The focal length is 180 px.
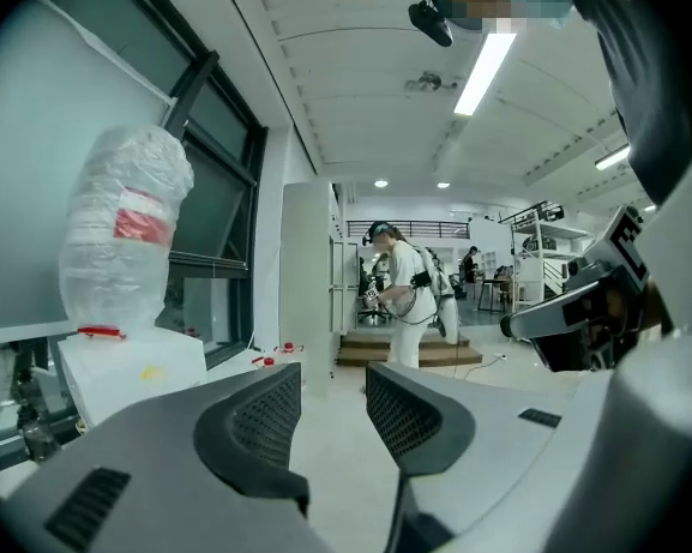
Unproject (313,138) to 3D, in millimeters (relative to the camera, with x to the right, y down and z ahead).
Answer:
(-450, -2040, 2269)

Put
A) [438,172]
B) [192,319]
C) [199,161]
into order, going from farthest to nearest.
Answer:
[438,172]
[192,319]
[199,161]

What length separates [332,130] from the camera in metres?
2.156

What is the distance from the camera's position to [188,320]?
126.0cm

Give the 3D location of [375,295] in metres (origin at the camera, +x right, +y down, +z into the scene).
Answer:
(0.242, 0.154, 1.450)

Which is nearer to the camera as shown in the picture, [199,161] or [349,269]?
[199,161]

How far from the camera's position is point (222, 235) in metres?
1.404

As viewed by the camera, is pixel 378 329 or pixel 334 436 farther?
pixel 378 329

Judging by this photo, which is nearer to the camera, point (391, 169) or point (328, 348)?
point (328, 348)

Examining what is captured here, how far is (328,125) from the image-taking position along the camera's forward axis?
6.724 ft

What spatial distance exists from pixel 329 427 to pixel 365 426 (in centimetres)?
25.7

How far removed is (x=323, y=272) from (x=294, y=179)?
1.215 m

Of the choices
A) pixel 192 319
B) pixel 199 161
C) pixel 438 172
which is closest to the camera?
pixel 199 161

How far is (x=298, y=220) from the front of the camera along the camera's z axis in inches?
60.57

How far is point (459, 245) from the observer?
430.5 cm

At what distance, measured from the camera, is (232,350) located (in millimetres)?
1313

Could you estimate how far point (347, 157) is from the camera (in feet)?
9.303

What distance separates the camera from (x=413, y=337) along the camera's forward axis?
142.6cm

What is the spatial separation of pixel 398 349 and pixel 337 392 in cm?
70.4

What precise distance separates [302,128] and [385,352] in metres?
3.130

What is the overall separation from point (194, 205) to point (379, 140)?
103.66 inches

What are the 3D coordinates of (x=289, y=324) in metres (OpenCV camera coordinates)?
(-0.488, 0.421, 1.505)

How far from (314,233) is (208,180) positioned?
971 millimetres
